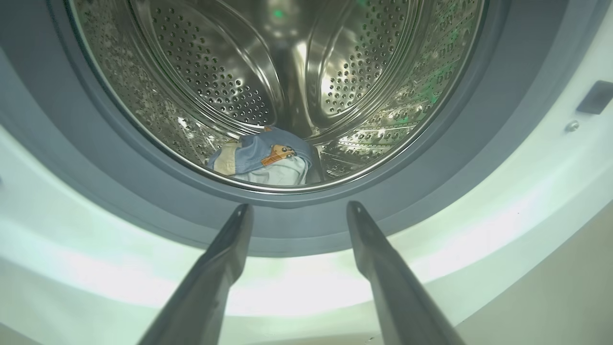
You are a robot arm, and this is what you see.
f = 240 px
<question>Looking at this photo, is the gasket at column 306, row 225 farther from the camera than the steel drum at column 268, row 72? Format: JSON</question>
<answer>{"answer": false}</answer>
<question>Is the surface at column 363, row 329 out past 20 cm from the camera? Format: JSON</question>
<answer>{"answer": true}</answer>
